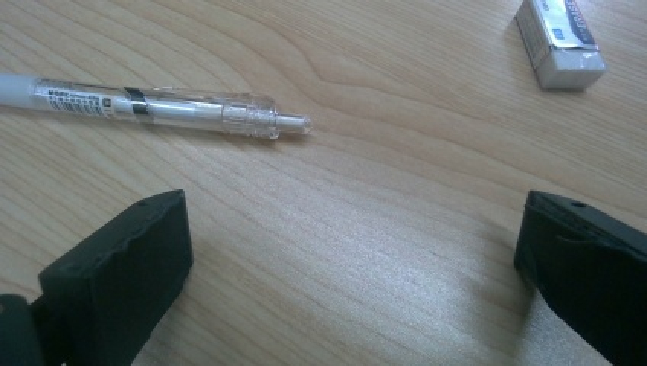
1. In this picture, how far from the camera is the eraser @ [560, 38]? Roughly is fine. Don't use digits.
twelve centimetres
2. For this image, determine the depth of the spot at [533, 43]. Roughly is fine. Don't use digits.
thirteen centimetres
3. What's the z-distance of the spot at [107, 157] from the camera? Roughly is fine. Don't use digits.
eleven centimetres
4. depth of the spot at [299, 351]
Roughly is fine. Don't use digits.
nine centimetres
